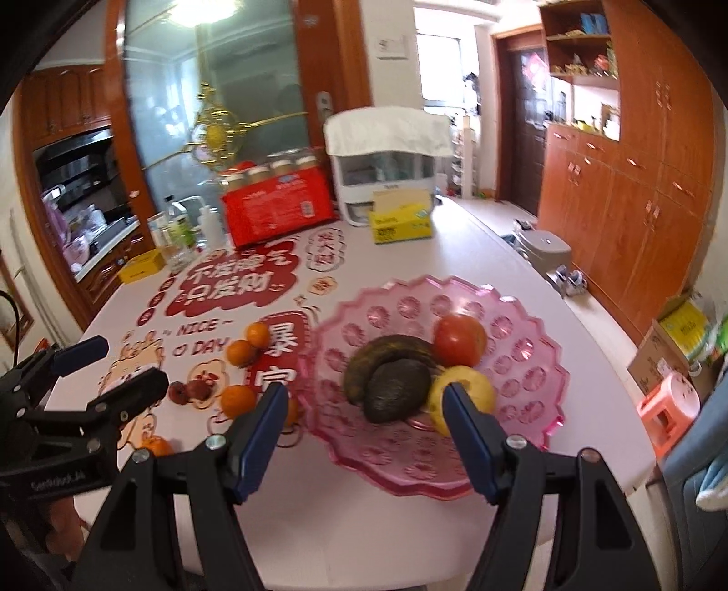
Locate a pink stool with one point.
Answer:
(669, 407)

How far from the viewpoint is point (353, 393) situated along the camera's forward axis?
26.6 centimetres

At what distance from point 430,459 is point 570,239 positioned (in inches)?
80.50

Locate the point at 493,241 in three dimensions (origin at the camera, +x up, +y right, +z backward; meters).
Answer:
(0.166, 0.295, -0.578)

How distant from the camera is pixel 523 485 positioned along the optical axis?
0.054 m

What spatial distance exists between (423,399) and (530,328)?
0.500 feet

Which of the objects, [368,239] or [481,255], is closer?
[481,255]

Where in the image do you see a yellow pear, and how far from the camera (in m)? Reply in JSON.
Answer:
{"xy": [477, 385], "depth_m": 0.235}

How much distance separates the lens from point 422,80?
581 mm

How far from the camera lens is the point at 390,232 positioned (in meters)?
0.586

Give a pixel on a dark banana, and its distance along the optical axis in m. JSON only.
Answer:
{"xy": [386, 349], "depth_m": 0.304}

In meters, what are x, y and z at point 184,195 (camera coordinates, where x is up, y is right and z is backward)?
(0.396, -0.608, -0.731)

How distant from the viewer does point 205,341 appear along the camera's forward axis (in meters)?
0.418

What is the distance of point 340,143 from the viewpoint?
528 millimetres

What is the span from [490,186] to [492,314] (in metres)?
3.291

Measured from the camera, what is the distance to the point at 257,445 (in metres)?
0.078

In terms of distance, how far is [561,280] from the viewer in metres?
1.377

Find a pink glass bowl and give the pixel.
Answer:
(523, 328)

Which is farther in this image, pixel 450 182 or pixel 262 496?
pixel 450 182

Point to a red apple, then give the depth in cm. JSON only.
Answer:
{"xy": [459, 340], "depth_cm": 28.6}

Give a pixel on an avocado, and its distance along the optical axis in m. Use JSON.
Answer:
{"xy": [398, 396], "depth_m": 0.257}

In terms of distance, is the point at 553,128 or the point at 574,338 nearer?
the point at 574,338

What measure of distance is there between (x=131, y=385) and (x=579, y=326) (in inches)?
20.76
